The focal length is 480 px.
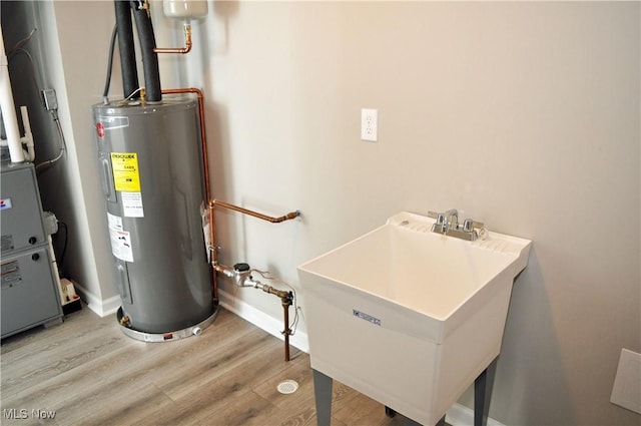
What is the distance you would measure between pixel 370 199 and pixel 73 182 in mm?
1583

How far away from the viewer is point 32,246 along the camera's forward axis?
7.68ft

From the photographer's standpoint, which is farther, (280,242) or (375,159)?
(280,242)

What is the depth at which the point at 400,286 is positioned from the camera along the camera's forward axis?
5.30ft

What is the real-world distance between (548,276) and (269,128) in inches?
48.5

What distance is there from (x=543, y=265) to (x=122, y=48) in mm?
1915

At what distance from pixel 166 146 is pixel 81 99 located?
560 mm

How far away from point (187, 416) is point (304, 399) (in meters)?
0.46

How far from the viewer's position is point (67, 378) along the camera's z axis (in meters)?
2.08

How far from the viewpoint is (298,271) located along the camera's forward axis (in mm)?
1292

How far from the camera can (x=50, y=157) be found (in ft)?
8.34

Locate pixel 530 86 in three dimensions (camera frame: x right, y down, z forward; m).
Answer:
(0.58, -0.35, 1.32)

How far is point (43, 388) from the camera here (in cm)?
202

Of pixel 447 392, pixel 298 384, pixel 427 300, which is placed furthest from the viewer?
pixel 298 384

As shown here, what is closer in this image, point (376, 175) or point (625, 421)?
point (625, 421)

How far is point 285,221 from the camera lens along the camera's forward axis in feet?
6.94

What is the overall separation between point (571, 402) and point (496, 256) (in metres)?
0.55

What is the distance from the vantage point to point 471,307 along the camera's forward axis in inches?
45.9

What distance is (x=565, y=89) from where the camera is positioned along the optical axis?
126cm

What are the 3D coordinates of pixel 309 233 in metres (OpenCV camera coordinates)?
(-0.05, 0.09, 2.06)

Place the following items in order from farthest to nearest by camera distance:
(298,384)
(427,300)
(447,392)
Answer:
(298,384) → (427,300) → (447,392)

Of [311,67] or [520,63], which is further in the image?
[311,67]

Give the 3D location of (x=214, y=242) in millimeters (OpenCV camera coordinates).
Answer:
(-548, 151, 2475)
